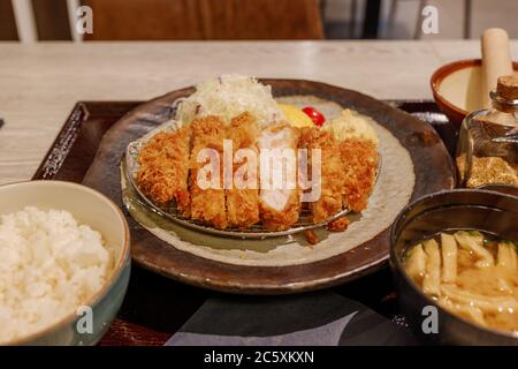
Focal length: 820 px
Please report the distance between the lens and the dark ceramic plate. [cm] Leave out the unit. 54.2
Checking: how far is the wooden pestle from my camera right now (cm)? Leave out the unit. 69.3
What depth does the camera see the fried pork cutlet near (x=238, y=193) at (cm)? Leave out the unit. 56.8
What distance separates the shredded cabbage from the camera (cm)? Leave out the unit. 70.3
